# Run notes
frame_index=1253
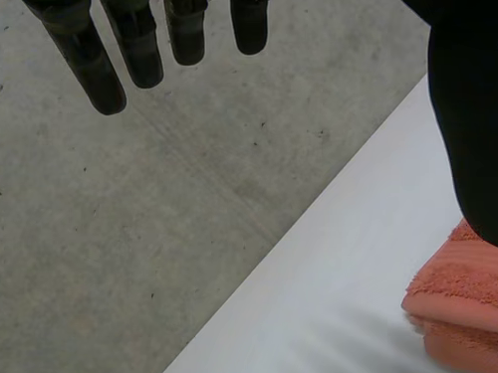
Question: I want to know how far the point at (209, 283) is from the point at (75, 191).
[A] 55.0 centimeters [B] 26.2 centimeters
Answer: B

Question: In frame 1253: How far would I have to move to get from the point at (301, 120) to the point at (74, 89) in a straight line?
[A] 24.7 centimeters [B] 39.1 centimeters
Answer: B

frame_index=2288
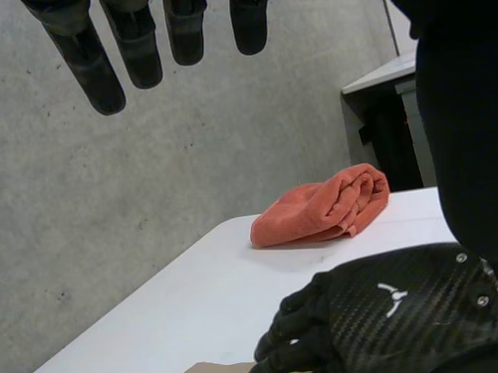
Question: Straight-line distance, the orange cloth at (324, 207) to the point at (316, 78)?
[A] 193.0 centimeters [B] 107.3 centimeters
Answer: B

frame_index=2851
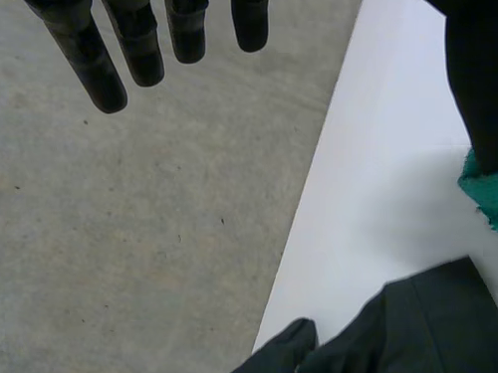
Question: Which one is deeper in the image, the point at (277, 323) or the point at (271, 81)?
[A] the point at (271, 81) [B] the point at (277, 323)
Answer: A

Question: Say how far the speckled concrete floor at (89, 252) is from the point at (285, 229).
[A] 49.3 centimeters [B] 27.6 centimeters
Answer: B

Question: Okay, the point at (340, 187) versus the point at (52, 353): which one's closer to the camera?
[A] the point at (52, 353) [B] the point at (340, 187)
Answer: B

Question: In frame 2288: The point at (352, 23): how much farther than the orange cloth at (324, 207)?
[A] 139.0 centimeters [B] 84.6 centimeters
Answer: A

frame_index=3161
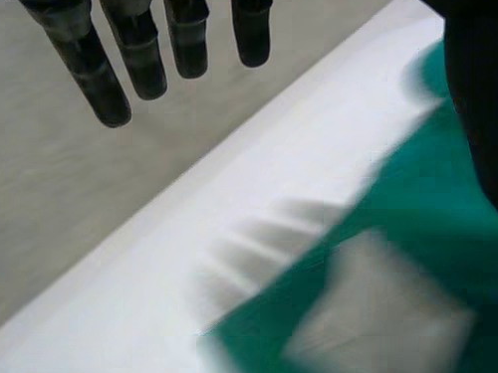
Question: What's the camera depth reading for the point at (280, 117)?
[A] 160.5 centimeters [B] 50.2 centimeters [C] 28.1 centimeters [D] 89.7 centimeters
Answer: B

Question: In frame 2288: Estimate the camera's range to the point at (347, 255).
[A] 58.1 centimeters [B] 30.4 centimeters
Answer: A

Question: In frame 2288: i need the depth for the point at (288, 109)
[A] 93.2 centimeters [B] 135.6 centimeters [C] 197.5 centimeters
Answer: B

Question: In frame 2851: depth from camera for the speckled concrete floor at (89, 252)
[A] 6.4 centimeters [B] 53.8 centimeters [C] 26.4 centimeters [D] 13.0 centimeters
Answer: B

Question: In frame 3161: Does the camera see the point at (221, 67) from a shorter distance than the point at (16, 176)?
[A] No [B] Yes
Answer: A

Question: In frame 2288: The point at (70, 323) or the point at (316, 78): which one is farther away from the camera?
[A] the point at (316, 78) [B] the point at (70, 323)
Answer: A

